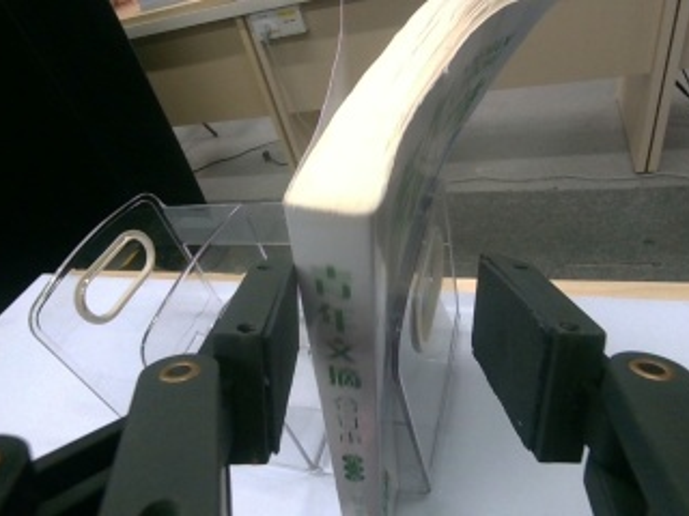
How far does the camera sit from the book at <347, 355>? 0.09 m, roughly.
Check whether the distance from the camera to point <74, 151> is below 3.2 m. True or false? true
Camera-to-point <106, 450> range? Somewhere near 0.06 m.
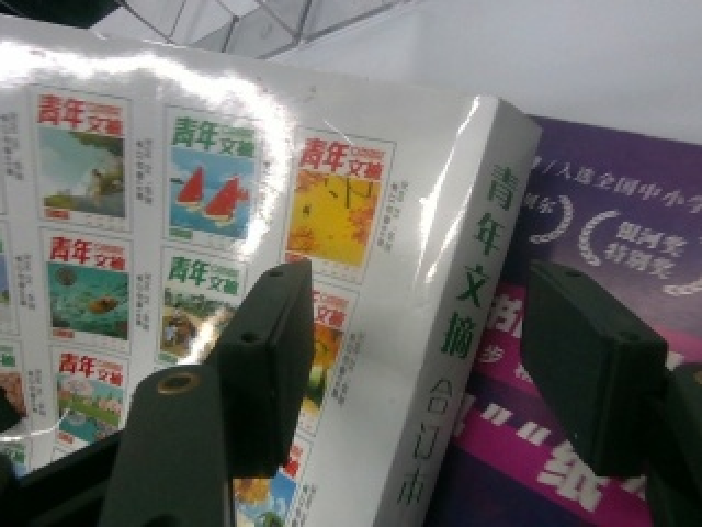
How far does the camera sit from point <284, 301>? 0.08 m, roughly.
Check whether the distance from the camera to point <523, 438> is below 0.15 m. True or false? true
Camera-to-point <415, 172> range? Somewhere near 0.09 m.
